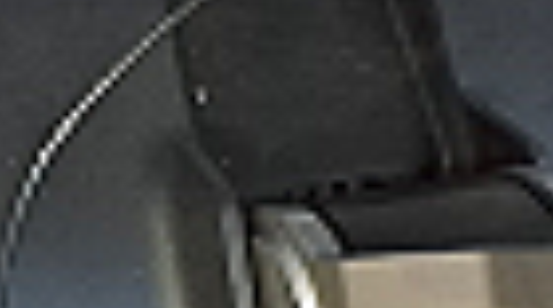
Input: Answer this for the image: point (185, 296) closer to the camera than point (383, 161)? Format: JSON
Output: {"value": true}
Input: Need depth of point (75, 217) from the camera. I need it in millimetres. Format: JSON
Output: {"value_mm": 384}
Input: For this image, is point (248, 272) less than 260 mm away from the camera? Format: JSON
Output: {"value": false}
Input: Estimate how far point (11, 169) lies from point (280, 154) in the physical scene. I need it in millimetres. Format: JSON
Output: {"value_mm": 177}
